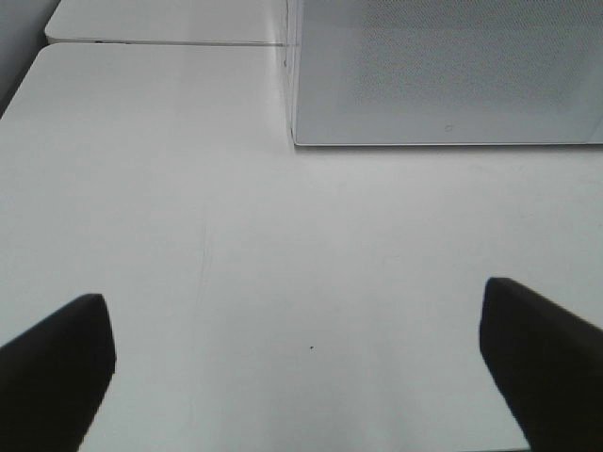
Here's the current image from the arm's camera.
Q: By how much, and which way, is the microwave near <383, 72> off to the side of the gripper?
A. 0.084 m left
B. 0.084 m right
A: B.
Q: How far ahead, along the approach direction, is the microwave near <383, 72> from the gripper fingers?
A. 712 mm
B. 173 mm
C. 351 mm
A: C.
